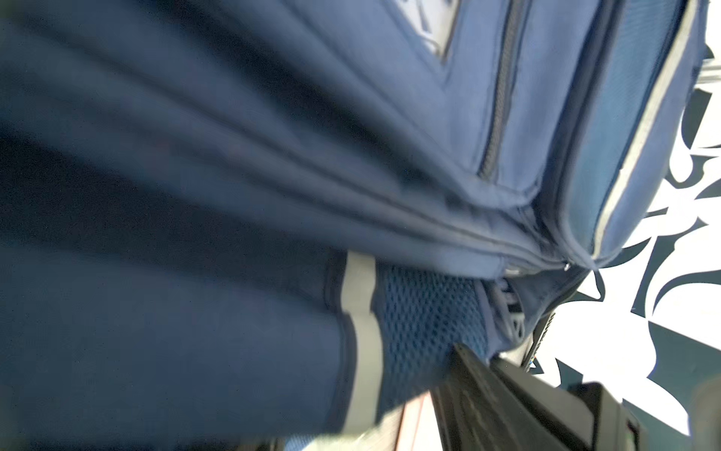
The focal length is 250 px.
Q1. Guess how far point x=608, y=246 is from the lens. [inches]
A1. Roughly 6.9 in.

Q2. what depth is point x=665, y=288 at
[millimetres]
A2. 515 mm or so.

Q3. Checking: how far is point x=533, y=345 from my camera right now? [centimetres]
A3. That's 55.3 cm.

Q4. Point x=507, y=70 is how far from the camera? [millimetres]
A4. Point x=507, y=70 sits about 73 mm away.

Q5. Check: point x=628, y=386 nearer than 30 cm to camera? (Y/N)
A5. N

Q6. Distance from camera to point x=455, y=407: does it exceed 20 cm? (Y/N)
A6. N

